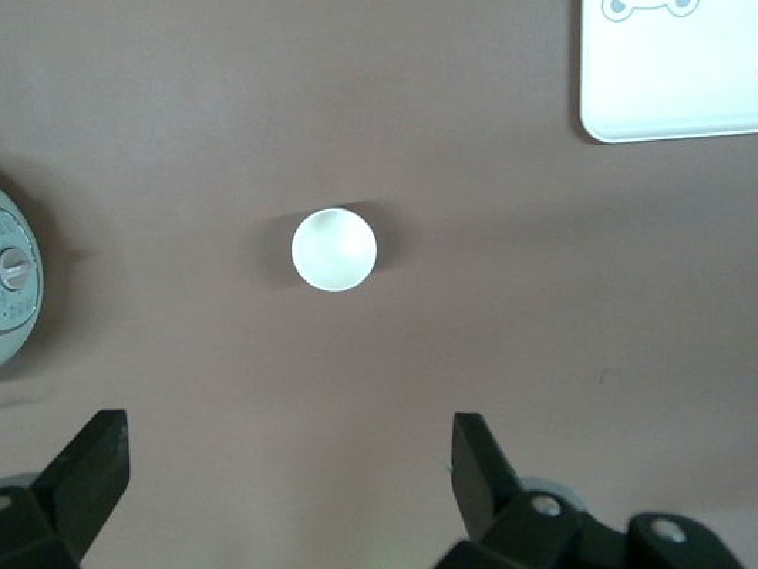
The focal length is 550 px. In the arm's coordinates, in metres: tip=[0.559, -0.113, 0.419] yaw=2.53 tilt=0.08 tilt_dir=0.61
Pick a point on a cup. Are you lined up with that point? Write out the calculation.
Cup: pixel (334, 249)
Going straight down, the gripper lands at: (325, 231)
Gap right in the picture ≈ 0.009 m
Gap up in the picture ≈ -0.018 m
Picture right, in the arm's axes = (cos(yaw), sin(yaw)) = (cos(2.53), sin(2.53)) = (-0.819, 0.574)
Picture up, in the arm's axes = (-sin(yaw), cos(yaw)) = (-0.574, -0.819)
Move = gap right × picture right + gap up × picture up = 0.009 × (-0.819, 0.574) + (-0.018) × (-0.574, -0.819) = (0.003, 0.020) m
Target = tip + move = (0.559, -0.113) + (0.003, 0.020) = (0.562, -0.093) m
Length of the move = √(0.003² + 0.020²) = 0.02022 m
Lined up (within 0.02 m)? 0.02022 ≥ 0.02, so no
